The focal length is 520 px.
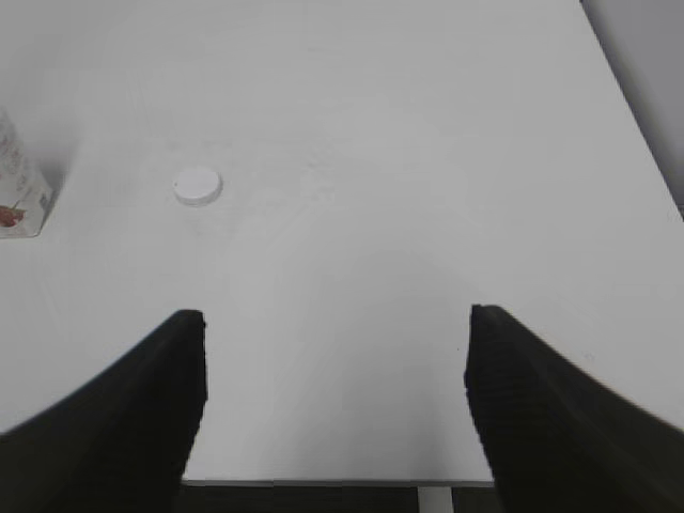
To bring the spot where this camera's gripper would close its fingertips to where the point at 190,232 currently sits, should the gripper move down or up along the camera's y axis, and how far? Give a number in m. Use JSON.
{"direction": "up", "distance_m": 0.029}

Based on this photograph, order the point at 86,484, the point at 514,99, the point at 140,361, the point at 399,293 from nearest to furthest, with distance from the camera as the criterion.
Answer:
the point at 86,484 < the point at 140,361 < the point at 399,293 < the point at 514,99

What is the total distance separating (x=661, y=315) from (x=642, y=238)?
0.239 ft

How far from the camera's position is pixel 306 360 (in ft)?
1.199

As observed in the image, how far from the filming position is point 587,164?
489mm

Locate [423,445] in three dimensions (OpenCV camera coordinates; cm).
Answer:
(5.0, 13.2, 33.4)

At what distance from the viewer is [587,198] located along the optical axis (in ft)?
1.520

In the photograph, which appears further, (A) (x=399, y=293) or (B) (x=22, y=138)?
(B) (x=22, y=138)

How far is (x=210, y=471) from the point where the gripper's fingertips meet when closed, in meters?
0.245

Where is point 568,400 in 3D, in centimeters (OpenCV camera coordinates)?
(3.4, 2.5, 8.0)

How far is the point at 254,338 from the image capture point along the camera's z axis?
37.4 cm

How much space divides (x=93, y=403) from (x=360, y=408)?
0.933ft

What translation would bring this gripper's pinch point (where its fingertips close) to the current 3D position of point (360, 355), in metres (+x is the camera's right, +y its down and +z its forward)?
(0.013, 0.058, 0.248)

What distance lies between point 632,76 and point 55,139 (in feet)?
1.978

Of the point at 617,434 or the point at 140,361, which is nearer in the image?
the point at 617,434

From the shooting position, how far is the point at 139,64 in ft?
1.841

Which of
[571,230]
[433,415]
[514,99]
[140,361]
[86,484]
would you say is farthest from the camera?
[514,99]

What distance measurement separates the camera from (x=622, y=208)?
1.498 feet

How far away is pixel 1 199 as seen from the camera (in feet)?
1.270

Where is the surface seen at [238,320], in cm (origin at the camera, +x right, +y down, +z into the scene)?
(-7.7, 6.1, 38.3)

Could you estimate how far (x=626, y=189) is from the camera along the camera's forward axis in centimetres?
47.1

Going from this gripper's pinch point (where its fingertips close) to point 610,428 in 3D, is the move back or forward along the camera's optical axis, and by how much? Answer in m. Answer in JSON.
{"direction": "back", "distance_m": 0.048}

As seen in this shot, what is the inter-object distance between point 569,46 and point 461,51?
12.6 cm

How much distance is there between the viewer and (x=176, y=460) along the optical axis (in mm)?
102

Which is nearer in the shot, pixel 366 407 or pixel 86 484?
pixel 86 484

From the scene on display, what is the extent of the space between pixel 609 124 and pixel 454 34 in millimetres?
203

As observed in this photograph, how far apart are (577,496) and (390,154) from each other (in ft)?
1.424
